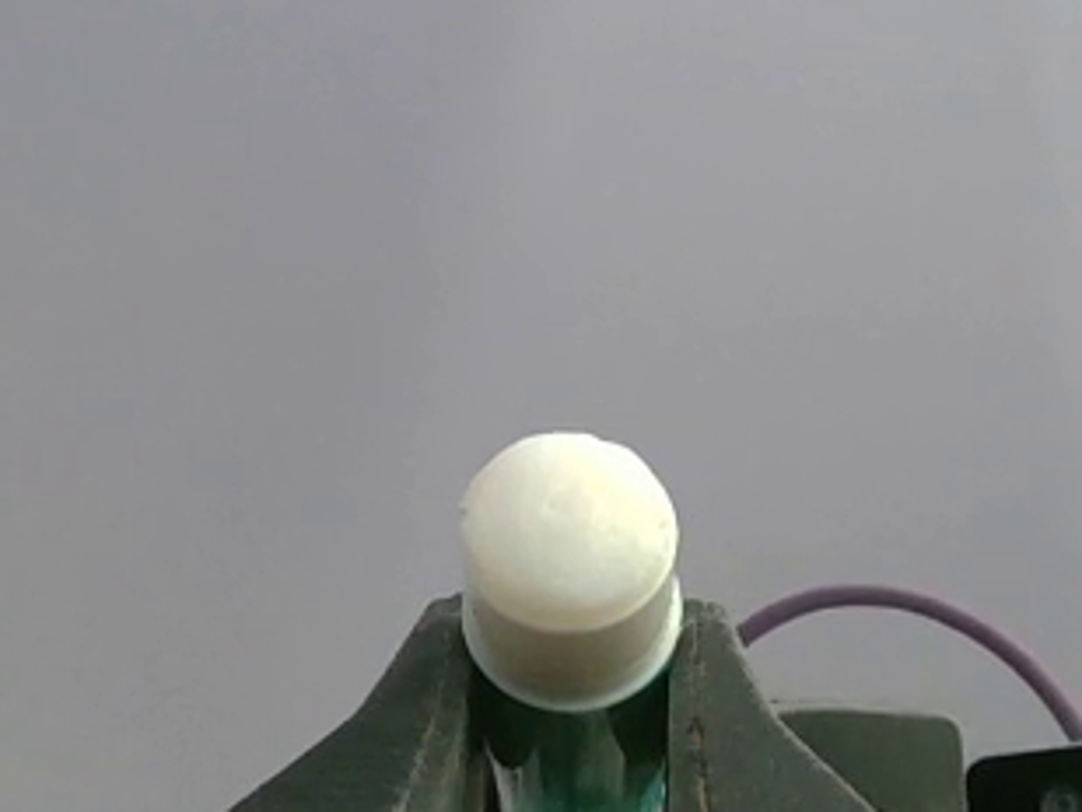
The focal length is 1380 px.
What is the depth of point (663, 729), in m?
0.128
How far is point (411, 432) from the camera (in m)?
0.752
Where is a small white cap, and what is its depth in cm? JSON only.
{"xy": [572, 607], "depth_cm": 11.5}
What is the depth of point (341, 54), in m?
0.719
